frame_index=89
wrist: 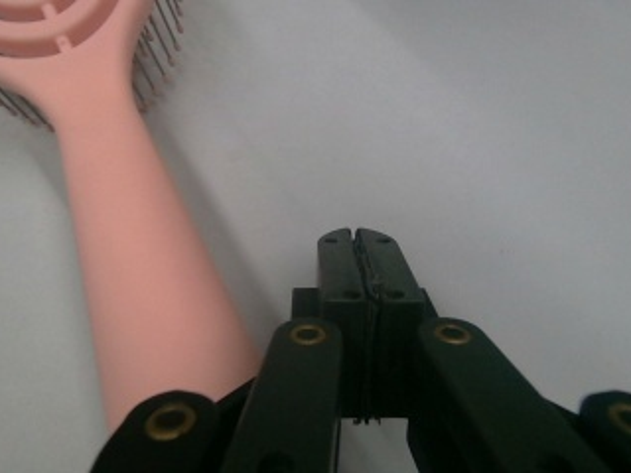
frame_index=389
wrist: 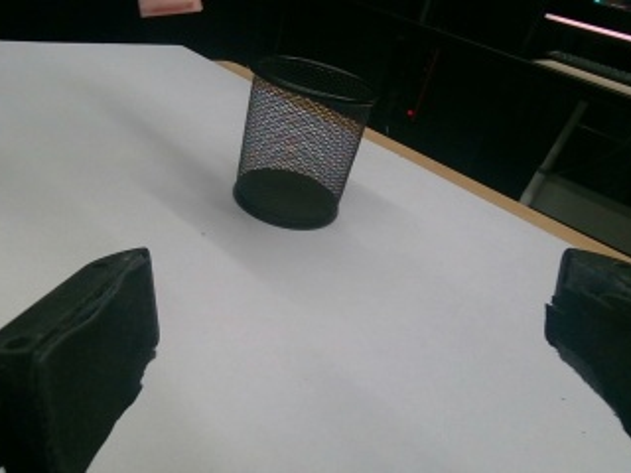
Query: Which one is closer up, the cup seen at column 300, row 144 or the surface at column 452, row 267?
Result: the cup seen at column 300, row 144
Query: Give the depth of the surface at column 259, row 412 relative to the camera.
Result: Depth: 0.179 m.
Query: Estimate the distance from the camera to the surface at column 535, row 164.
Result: Somewhere near 1.572 m.
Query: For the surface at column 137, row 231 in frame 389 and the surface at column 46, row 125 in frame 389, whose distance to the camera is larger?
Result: It would be the surface at column 46, row 125 in frame 389.
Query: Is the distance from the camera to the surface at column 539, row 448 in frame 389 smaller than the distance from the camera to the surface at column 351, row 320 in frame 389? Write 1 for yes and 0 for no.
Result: 1
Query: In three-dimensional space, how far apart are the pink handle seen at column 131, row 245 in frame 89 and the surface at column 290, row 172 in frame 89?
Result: roughly 0.052 m
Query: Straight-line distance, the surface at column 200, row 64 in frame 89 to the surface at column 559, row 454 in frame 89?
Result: ~0.141 m
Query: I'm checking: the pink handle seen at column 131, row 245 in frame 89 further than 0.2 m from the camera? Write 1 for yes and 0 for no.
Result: 0
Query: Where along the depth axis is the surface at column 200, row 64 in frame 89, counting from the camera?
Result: The camera is 0.142 m from the surface at column 200, row 64 in frame 89.
